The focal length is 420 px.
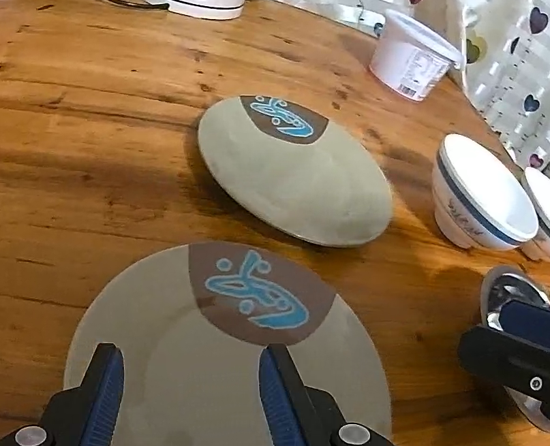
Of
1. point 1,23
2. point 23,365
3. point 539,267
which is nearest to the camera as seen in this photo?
point 23,365

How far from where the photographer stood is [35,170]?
0.220 meters

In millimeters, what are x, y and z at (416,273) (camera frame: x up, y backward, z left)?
(-35, -297, -106)

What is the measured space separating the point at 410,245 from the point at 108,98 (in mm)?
256

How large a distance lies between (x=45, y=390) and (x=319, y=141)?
0.267 m

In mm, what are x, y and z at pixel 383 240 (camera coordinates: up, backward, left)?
(-12, -305, -81)

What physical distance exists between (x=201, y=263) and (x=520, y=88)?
1.024 metres

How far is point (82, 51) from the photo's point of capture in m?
0.323

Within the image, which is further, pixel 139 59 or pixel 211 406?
pixel 139 59

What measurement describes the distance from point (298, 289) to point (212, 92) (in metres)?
0.207

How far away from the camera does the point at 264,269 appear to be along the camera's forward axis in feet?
0.690

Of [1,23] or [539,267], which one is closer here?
[1,23]

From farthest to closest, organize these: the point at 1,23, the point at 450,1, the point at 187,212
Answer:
the point at 450,1
the point at 1,23
the point at 187,212

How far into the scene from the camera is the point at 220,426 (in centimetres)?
16.7

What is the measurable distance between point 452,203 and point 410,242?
0.046 m

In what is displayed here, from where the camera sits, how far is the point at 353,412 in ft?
0.598

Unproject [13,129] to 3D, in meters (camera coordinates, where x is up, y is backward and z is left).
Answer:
(0.067, -0.235, 0.171)

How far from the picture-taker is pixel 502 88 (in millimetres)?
882

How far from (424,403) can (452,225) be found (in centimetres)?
15.1

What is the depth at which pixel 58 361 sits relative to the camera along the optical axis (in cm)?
16.0

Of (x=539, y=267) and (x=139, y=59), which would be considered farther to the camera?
(x=539, y=267)

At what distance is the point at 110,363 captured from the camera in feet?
0.314

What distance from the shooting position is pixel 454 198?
0.300 meters
